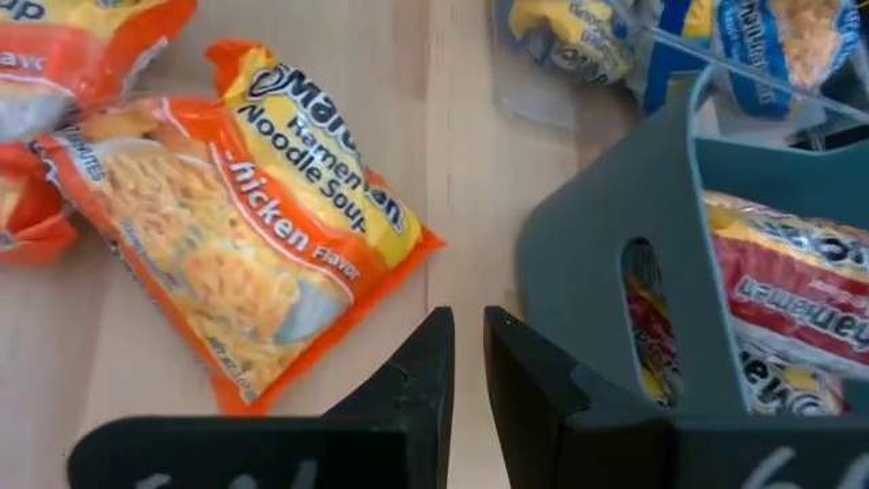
Which way, right or left, would I slide the gripper in a photo edit to move it away from the red Maruchan packet at (79, 45)?
A: right
B: left
A: right
If this photo were placed immediately to the left of another photo, would the teal bin at (632, 198) be closer to the join than to this photo's outer edge?
A: no
B: yes
B: yes
